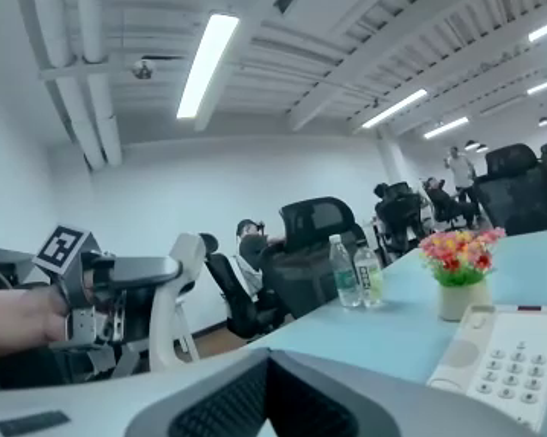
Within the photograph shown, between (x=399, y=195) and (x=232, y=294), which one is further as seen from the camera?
(x=399, y=195)

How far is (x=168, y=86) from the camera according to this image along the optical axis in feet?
7.839

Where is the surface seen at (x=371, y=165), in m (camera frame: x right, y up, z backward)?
(1.988, 1.101, -4.464)

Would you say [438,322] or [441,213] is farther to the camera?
[441,213]

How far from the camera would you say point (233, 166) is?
3225 millimetres

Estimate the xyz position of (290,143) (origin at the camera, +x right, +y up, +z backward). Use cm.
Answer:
(27.5, 123.2, -370.7)

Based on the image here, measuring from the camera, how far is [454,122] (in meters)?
4.159

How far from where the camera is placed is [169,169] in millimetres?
2840

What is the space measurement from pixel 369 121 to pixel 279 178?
212.7cm

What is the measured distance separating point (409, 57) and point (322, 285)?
152.46 inches

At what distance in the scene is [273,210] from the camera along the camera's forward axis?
335.0 centimetres

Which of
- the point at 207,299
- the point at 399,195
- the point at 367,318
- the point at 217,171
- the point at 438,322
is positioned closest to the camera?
the point at 438,322

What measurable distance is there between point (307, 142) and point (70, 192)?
138.86 inches

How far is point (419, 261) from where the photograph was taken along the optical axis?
32.94 inches

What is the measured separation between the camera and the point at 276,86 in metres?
3.038

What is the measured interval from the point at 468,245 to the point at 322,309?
48.3cm

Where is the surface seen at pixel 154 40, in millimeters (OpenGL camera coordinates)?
(-1105, 1680, -1725)

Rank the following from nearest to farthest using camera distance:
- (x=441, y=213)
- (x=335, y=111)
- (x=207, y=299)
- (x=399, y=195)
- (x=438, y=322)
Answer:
(x=438, y=322) < (x=399, y=195) < (x=207, y=299) < (x=441, y=213) < (x=335, y=111)

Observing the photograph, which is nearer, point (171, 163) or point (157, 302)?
point (157, 302)

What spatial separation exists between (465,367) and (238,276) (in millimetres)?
1675

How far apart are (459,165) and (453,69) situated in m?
1.933

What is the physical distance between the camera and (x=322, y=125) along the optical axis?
4.096 meters

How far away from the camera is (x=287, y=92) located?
323.4cm
